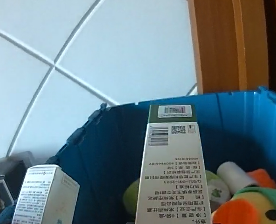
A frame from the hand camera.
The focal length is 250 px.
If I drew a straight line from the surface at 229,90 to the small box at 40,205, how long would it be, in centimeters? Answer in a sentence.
Taking depth into account, the surface at 229,90 and the small box at 40,205 are 64.5cm apart.
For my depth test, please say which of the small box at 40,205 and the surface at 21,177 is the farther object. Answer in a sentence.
Of the two, the small box at 40,205 and the surface at 21,177, the farther is the surface at 21,177.
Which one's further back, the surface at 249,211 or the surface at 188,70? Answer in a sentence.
Between the surface at 249,211 and the surface at 188,70, the one lying at greater depth is the surface at 188,70.
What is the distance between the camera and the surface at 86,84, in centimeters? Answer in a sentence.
The camera is separated from the surface at 86,84 by 75.7cm.
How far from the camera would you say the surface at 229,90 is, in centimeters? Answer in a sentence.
Seen from the camera, the surface at 229,90 lies at a depth of 68.2cm.
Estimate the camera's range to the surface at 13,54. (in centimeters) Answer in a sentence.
From the viewpoint of this photo, the surface at 13,54 is 71.3cm away.
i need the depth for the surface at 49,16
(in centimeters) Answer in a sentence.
The surface at 49,16 sits 69.7cm from the camera.
